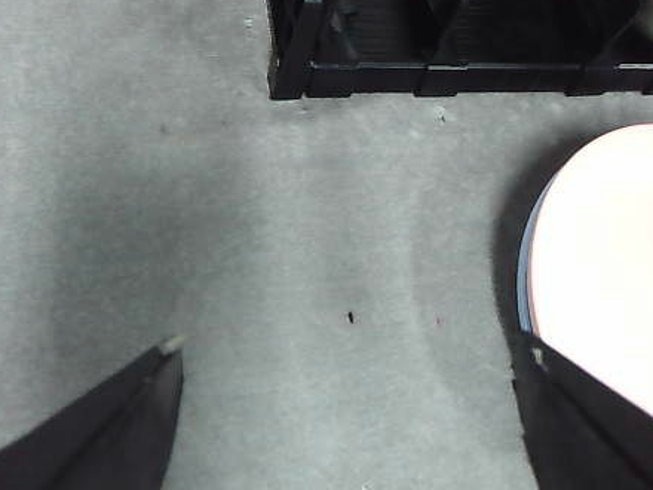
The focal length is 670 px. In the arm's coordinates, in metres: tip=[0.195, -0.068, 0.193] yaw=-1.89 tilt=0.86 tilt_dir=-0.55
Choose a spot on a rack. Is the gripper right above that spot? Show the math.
Rack: at (353, 31)
Going straight down, the gripper lands at: (244, 456)
Offset right in the picture ≈ 0.041 m
Offset up in the picture ≈ 0.210 m
Picture right, in the arm's axes = (cos(yaw), sin(yaw)) = (cos(-1.89), sin(-1.89)) = (-0.314, -0.949)
Picture up, in the arm's axes = (-sin(yaw), cos(yaw)) = (0.949, -0.314)
Move = offset right × picture right + offset up × picture up = 0.041 × (-0.314, -0.949) + 0.210 × (0.949, -0.314) = (0.186, -0.105) m
Target = tip + move = (0.195, -0.068) + (0.186, -0.105) = (0.381, -0.173) m
Length of the move = √(0.186² + (-0.105)²) = 0.214 m
Lined up (within 0.02 m)? 0.214 ≥ 0.02, so no
